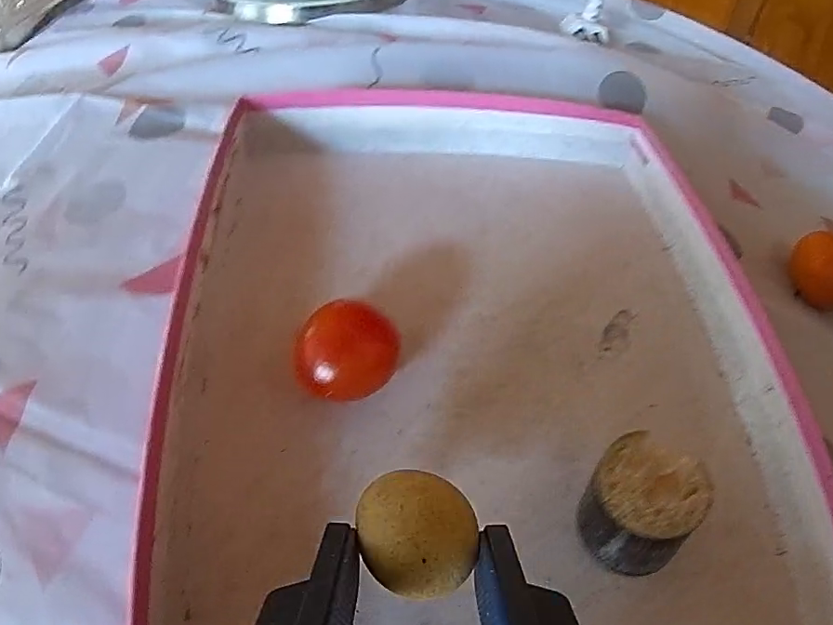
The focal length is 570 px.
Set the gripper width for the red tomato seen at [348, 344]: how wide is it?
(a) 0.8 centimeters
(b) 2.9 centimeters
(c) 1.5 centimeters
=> b
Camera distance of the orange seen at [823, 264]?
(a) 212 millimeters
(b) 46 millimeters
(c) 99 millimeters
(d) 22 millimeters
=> a
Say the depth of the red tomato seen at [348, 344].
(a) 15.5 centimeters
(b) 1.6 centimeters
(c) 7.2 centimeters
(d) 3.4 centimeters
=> a
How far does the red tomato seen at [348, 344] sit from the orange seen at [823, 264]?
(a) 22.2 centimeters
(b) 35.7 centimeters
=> a
